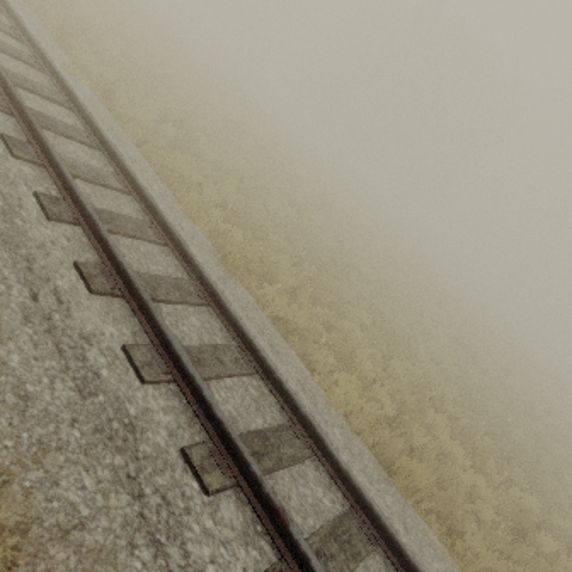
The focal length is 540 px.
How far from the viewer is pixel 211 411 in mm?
4862

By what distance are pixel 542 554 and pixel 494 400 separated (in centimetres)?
626

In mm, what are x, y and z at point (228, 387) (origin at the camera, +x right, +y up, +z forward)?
(-631, -1051, 5801)

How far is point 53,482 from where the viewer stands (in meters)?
3.52

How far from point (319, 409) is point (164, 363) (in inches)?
117

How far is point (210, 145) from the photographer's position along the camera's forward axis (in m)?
15.4

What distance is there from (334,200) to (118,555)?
2395cm

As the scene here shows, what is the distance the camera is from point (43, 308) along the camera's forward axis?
15.2ft

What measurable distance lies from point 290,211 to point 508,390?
10608 mm

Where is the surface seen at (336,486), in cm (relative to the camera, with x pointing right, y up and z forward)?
(49, -208, 599)

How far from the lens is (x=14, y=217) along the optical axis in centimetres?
518

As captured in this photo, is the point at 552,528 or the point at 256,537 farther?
the point at 552,528

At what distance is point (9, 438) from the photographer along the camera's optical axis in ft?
11.5

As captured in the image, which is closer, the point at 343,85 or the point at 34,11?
the point at 34,11

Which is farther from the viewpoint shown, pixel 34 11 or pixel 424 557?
pixel 34 11

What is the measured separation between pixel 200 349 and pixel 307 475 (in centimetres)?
167

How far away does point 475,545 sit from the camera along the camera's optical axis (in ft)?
26.0

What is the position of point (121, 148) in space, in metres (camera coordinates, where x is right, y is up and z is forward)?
(-2.93, 2.45, 9.23)

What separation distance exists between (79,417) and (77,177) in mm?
3765

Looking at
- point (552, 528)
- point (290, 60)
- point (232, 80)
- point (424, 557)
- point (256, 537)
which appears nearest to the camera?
point (256, 537)

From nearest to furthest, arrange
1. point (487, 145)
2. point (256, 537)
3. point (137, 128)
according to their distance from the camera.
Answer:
point (256, 537) < point (137, 128) < point (487, 145)
